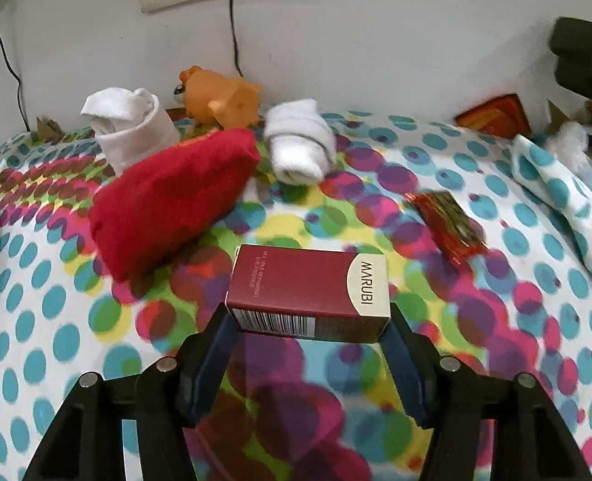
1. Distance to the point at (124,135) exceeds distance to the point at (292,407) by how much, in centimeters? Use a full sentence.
Along the optical axis, the point at (124,135) lies beyond the point at (292,407) by 5.4 centimeters.
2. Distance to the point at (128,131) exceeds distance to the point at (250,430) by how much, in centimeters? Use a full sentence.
Along the optical axis, the point at (128,131) lies beyond the point at (250,430) by 6.0 centimeters.
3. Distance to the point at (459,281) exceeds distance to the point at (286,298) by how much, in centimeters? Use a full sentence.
Along the optical axis, the point at (459,281) lies beyond the point at (286,298) by 3.1 centimeters.
